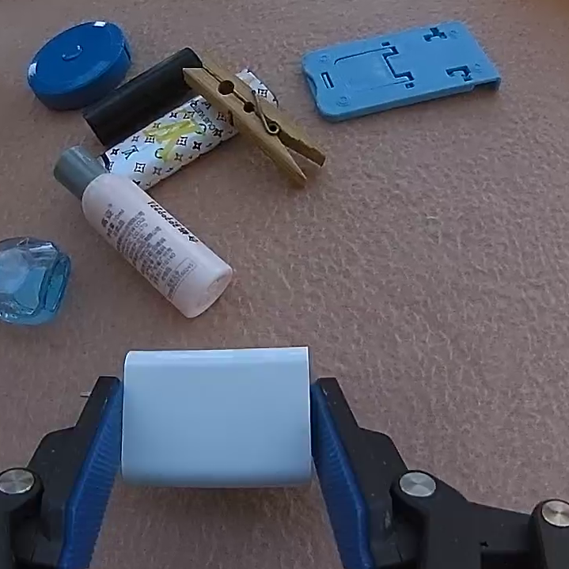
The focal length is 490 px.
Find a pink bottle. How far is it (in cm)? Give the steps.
Position in the image: (154, 237)
Endpoints: (117, 250), (159, 205)
Apparent span = sqrt((159 - 117)^2 + (250 - 205)^2) = 62 px
Physical span: about 1.9 cm
Depth = focal length * physical span / apparent span = 490 * 1.9 / 62 = 15.0 cm
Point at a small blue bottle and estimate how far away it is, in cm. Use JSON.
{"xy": [16, 280], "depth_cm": 15.9}
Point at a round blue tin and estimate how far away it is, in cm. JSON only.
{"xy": [77, 62], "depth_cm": 20.0}
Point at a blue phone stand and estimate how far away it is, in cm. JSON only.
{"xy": [400, 70], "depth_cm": 17.2}
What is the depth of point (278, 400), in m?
0.11
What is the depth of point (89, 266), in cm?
17.1
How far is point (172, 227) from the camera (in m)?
0.15
